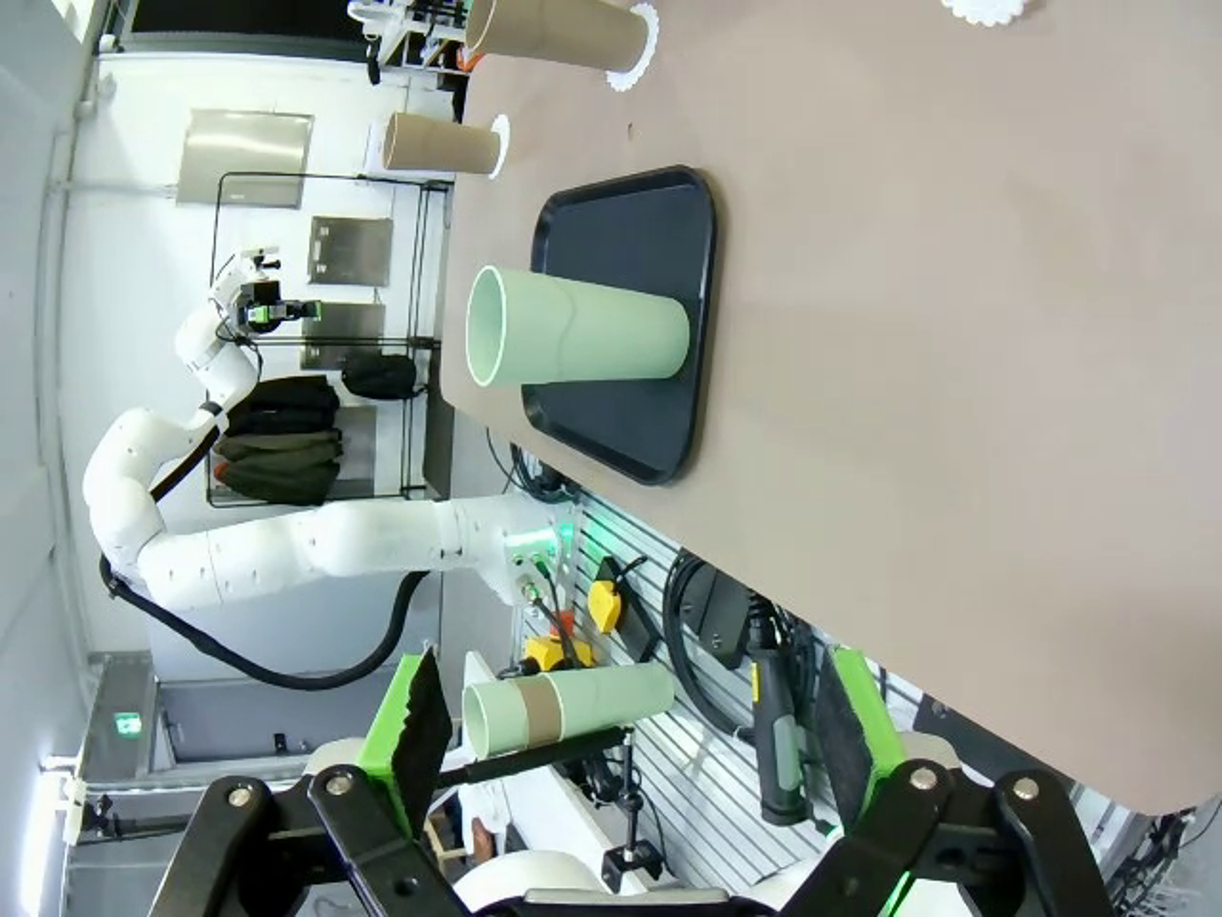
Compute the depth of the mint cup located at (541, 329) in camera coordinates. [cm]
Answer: Somewhere near 45.9 centimeters.
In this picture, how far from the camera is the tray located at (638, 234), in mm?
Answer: The tray located at (638, 234) sits about 592 millimeters away.
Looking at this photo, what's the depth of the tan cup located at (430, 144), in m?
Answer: 0.845 meters.
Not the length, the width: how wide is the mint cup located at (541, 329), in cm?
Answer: Close to 7.3 centimeters.
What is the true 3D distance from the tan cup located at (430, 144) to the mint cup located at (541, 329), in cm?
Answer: About 56.2 centimeters.
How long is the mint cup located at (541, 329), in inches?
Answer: It's 6.8 inches long.
